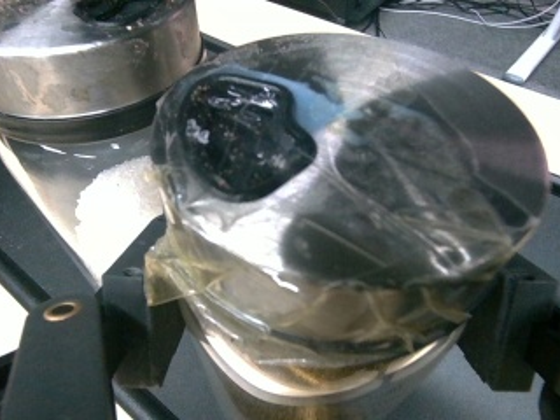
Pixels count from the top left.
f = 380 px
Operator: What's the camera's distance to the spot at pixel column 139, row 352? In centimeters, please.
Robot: about 7.3 cm
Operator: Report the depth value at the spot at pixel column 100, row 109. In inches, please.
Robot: about 3.8 in
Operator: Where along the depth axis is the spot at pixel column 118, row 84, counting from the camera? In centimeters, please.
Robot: about 9.6 cm
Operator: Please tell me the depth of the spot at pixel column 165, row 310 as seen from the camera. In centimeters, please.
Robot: about 7.6 cm
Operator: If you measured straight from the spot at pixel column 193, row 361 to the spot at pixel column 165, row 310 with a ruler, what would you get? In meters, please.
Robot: about 0.093 m
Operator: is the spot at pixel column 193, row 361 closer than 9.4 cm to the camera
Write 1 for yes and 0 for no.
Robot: 0
